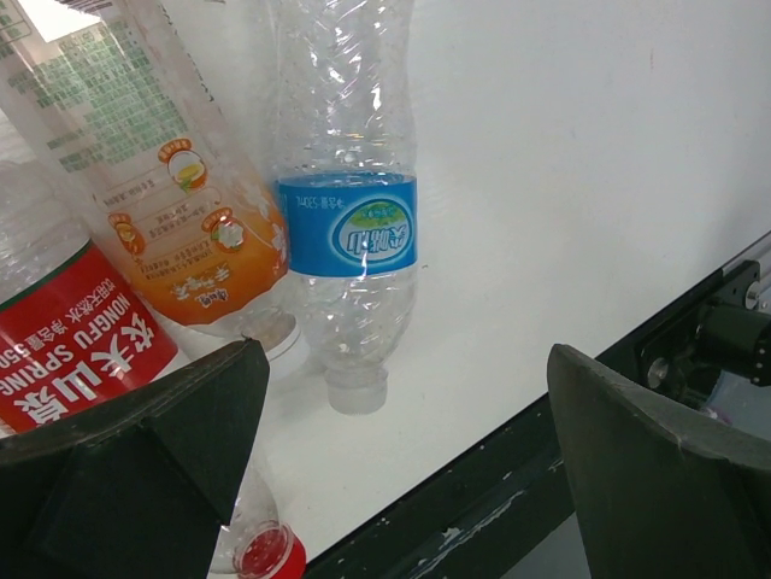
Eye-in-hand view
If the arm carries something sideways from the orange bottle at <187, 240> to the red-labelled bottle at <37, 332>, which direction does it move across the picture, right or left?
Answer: left
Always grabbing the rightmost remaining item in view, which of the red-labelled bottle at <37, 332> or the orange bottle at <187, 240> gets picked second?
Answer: the red-labelled bottle
